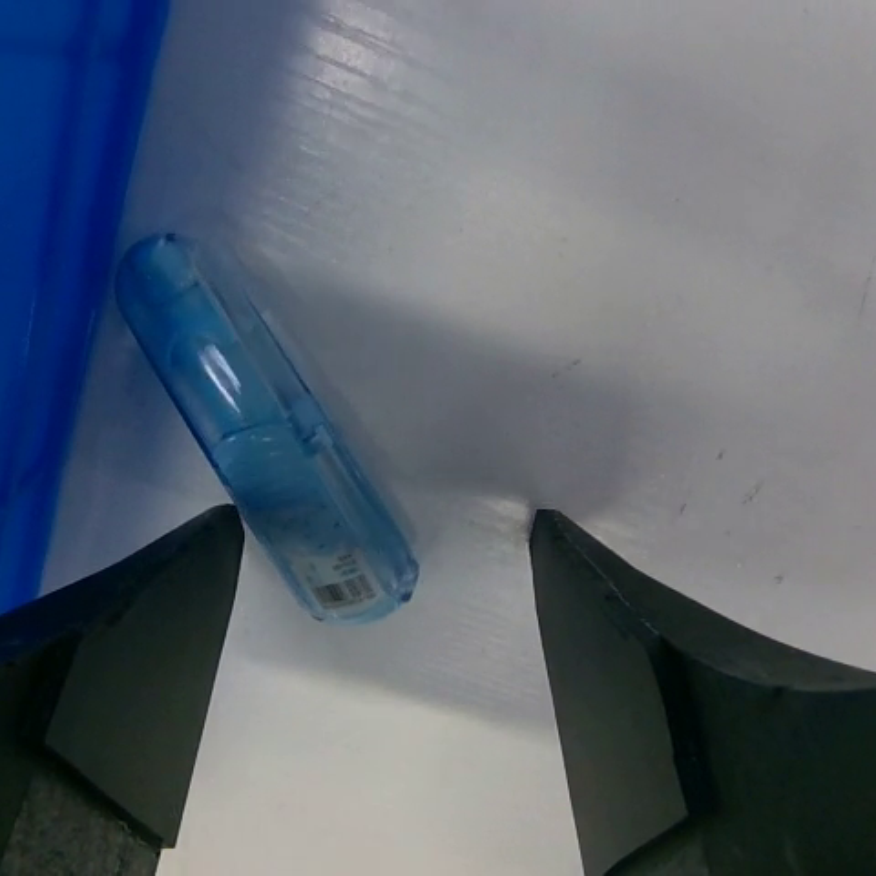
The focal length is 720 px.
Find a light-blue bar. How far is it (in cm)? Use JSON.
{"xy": [267, 438], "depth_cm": 13.1}
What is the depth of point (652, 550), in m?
0.15
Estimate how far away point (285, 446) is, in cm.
13.1
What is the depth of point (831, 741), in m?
0.05
